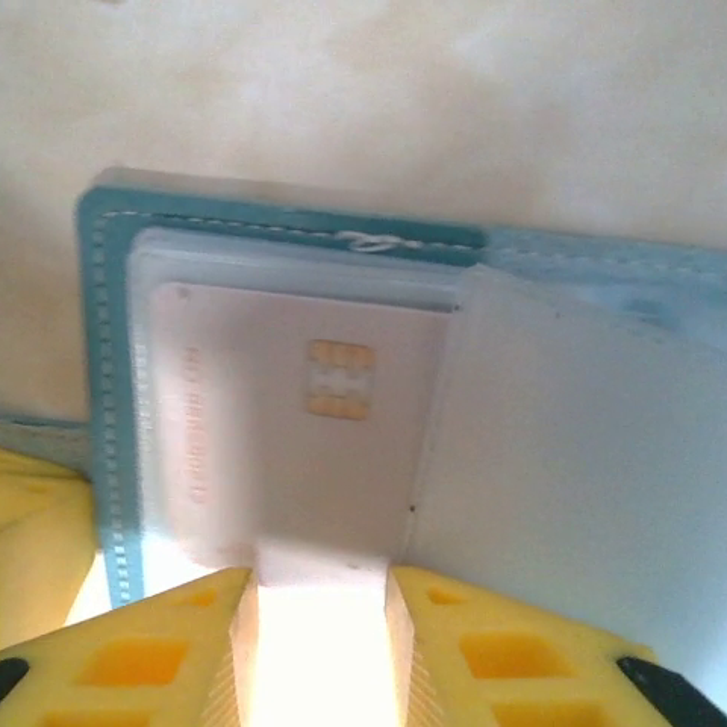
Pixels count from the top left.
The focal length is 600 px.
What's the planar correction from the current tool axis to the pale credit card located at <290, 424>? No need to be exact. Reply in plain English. The sideways and vertical offset from the gripper's axis to the pale credit card located at <290, 424> is 5 mm left and 27 mm up.
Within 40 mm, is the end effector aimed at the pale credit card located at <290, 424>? Yes
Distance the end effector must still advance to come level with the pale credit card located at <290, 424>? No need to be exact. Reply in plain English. The pale credit card located at <290, 424> lies ahead of the gripper tips, along the gripper axis, by 6 mm.
